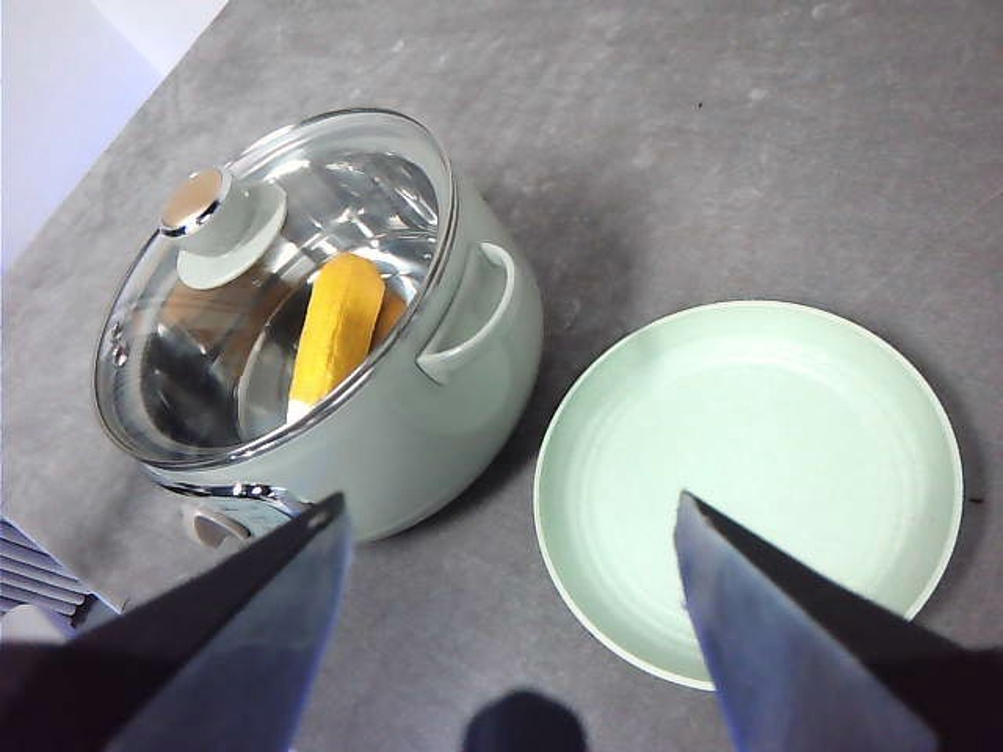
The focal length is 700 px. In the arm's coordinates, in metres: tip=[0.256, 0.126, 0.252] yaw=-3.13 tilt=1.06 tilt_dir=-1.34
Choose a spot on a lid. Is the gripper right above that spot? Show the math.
Lid: pixel (237, 314)
Where the gripper would land: (707, 742)
Offset right in the picture ≈ -0.260 m
Offset up in the picture ≈ 0.260 m
Picture right, in the arm's axes = (cos(yaw), sin(yaw)) = (cos(-3.13), sin(-3.13)) = (-1.000, -0.012)
Picture up, in the arm's axes = (-sin(yaw), cos(yaw)) = (0.012, -1.000)
Move = offset right × picture right + offset up × picture up = -0.260 × (-1.000, -0.012) + 0.260 × (0.012, -1.000) = (0.263, -0.257) m
Target = tip + move = (0.256, 0.126) + (0.263, -0.257) = (0.519, -0.131) m
Length of the move = √(0.263² + (-0.257)²) = 0.368 m
Lined up (within 0.02 m)? 0.368 ≥ 0.02, so no
